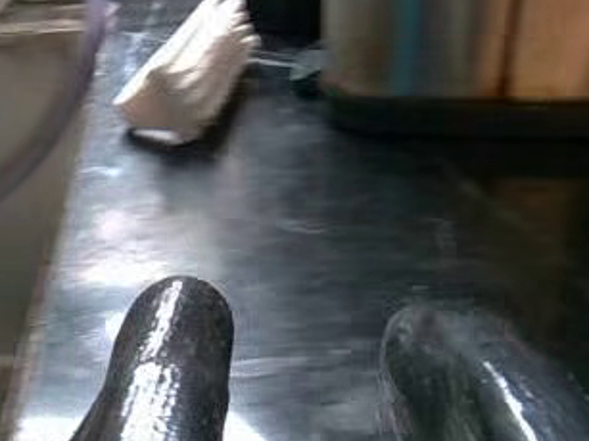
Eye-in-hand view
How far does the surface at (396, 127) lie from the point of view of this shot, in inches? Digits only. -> 9.8
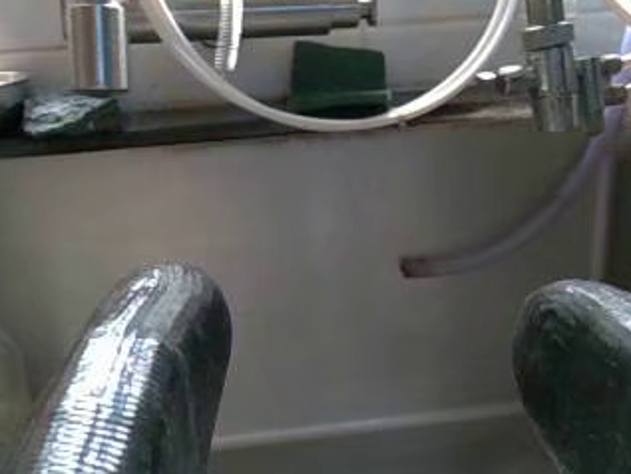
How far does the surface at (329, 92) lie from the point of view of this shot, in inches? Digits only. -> 20.0
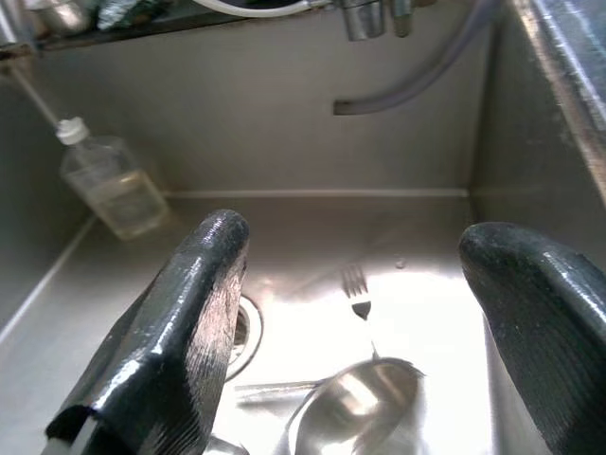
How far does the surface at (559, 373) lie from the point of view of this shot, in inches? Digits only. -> 2.6
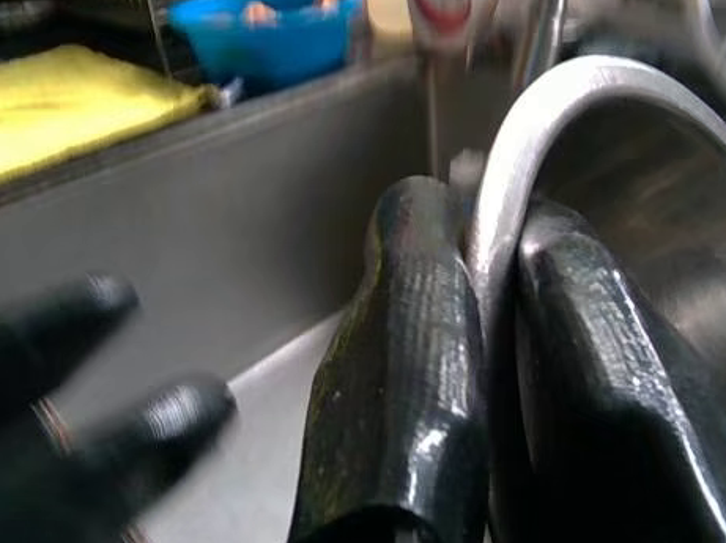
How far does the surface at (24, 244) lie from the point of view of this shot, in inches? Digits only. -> 16.0
